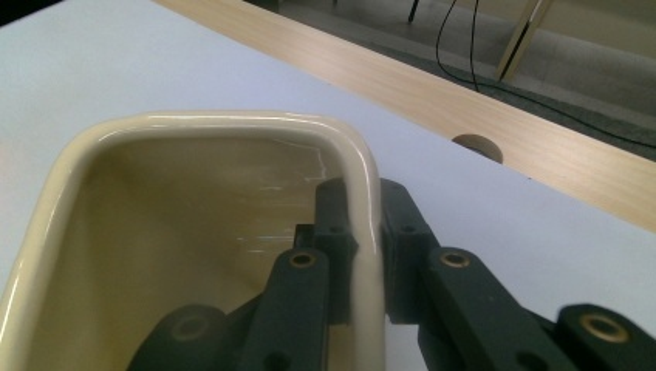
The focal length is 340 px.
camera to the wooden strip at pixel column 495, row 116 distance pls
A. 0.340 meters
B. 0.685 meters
A. 0.340 meters

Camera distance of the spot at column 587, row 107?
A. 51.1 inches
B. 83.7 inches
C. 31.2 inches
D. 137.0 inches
A. 51.1 inches

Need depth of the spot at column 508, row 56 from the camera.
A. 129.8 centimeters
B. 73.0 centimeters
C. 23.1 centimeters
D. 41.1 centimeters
A. 129.8 centimeters

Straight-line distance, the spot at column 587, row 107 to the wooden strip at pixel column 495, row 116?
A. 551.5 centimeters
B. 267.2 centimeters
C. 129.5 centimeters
C. 129.5 centimeters

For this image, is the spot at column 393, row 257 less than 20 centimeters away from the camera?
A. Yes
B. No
A. Yes

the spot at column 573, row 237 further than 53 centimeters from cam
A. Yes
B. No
B. No

